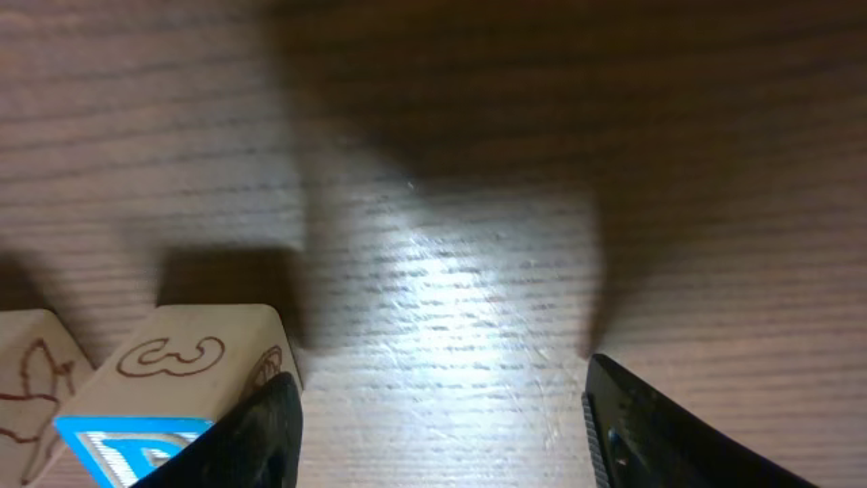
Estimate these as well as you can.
lateral gap from the jaws to the block located at (206, 351) (centimeters; positive means right): -4
Image-frame vertical shift to point the fingers at the block located at (206, 351): up
